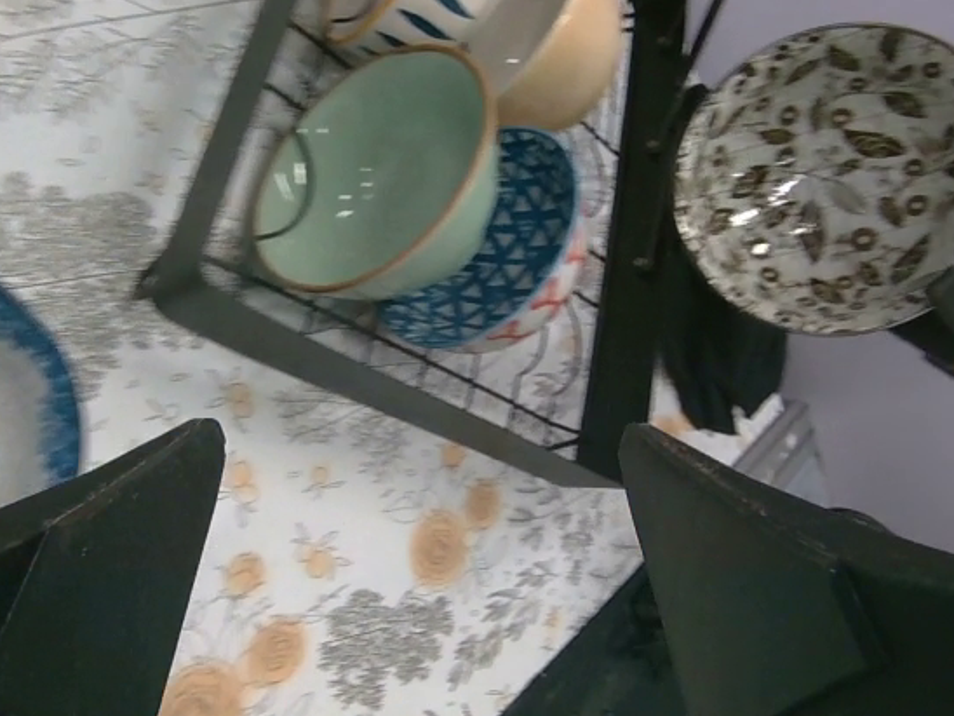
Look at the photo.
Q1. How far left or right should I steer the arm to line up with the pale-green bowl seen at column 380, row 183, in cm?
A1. Left by 2.1 cm

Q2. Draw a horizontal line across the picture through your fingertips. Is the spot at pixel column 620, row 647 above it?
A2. No

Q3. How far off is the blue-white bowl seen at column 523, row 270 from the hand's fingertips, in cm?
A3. 22.2 cm

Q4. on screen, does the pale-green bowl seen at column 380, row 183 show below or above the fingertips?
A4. Above

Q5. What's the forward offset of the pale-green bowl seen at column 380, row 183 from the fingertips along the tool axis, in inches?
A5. 7.1 in

